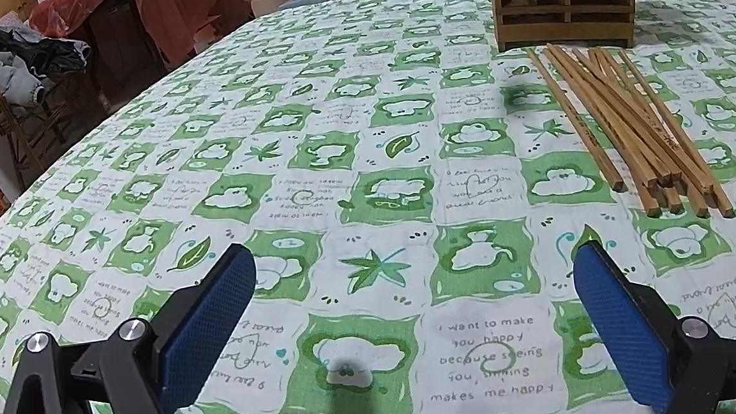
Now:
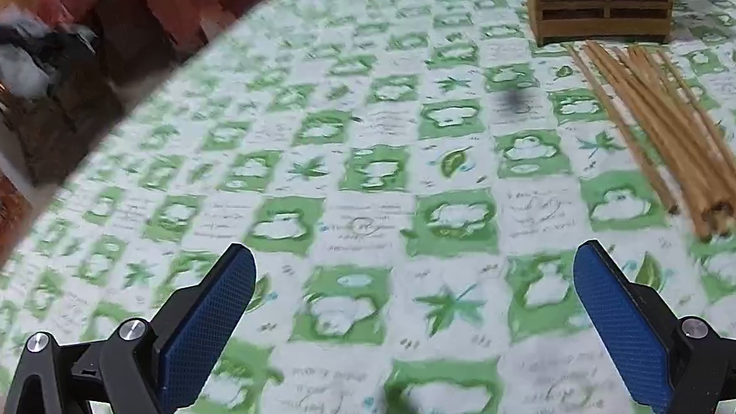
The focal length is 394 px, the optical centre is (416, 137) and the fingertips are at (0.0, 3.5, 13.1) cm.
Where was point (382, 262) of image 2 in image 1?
[316, 228]
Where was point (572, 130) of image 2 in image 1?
[520, 118]
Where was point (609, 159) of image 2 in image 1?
[554, 142]
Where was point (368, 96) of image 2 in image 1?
[330, 92]
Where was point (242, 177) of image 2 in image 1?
[204, 159]
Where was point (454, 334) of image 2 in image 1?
[374, 293]
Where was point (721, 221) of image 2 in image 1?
[672, 197]
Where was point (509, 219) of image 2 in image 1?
[445, 193]
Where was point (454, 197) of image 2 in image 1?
[394, 174]
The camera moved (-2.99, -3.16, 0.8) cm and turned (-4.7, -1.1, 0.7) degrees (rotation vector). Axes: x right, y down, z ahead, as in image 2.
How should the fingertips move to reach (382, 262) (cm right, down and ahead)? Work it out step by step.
In image 1: (316, 228)
Lens distortion: small
Without the rotation = (316, 228) rotated by (4.7, 1.1, -0.7) degrees = (326, 195)
Disparity in y = 195 − 262 = -67 px
Pixels from centre = 195 − 137 = 58 px
Depth = (focal length × move down − pixels from centre × move ahead) / disparity = (394 × (-3.16) − 58 × 0.8) / (-67) = (-1245.04 − 46.4) / (-67) = -1291.44 / (-67) = 19.3 cm
Right of the camera ≈ -1.8 cm
Down from the camera ≈ 6.4 cm
From the fingertips = (right, down, depth) − fingertips = (-1.8, 6.4, 19.3) − (0.0, 3.5, 13.1) = (-1.8, 2.9, 6.2) cm
Is that point where the fingertips would close? no
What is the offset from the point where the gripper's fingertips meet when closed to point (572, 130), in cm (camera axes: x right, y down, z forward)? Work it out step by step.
In image 1: (520, 118)
Lens distortion: small
Without the rotation = (520, 118) rotated by (4.7, 1.1, -0.7) degrees = (529, 84)
Disparity in y = 84 − 130 = -46 px
Pixels from centre = 84 − 137 = -53 px
Depth = (focal length × move down − pixels from centre × move ahead) / disparity = (394 × (-3.16) − (-53) × 0.8) / (-46) = (-1245.04 − (-42.4)) / (-46) = -1202.64 / (-46) = 26.1 cm
Right of the camera ≈ 10.9 cm
Down from the camera ≈ -0.5 cm
From the fingertips = (right, down, depth) − fingertips = (10.9, -0.5, 26.1) − (0.0, 3.5, 13.1) = (10.9, -4.0, 13.0) cm
Is that point where the fingertips would close? no
